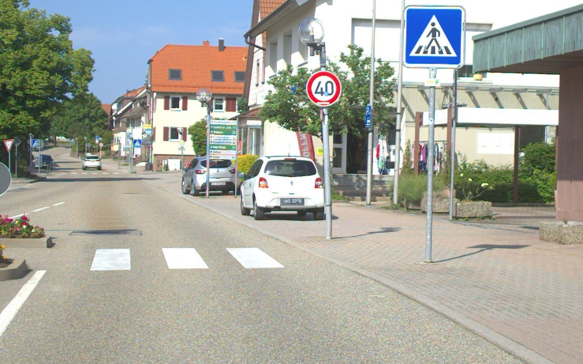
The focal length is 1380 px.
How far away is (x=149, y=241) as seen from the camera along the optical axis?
23.7 metres

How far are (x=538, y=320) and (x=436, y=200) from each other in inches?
873

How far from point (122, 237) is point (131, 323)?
12950 mm

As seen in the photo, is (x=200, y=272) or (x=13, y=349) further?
(x=200, y=272)

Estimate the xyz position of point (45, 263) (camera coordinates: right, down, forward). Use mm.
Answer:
(-3331, 1100, 18642)

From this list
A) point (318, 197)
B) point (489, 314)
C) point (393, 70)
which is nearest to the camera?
point (489, 314)

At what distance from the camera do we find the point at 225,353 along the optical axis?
10427 mm

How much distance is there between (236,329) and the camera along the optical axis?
38.7 ft

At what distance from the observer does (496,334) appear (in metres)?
11.4

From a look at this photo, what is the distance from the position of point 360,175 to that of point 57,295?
3309 centimetres

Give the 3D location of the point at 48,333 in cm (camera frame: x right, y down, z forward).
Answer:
(-201, 125, 1142)

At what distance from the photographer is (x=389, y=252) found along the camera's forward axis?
20.7 meters

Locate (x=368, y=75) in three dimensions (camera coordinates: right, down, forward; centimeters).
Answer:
(233, -323, 4190)

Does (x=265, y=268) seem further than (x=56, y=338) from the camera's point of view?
Yes

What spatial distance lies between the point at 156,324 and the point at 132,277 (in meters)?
4.66

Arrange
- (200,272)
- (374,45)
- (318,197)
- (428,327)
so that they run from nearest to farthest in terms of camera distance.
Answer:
(428,327) < (200,272) < (318,197) < (374,45)

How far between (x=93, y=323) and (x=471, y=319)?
3.36 m

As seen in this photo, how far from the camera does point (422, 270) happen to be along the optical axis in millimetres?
17579

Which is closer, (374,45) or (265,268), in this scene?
(265,268)

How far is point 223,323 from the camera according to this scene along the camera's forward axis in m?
12.3

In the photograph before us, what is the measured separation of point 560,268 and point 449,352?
7.45 metres

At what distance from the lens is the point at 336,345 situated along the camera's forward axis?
10890mm

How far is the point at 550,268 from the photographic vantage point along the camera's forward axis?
17.7 meters
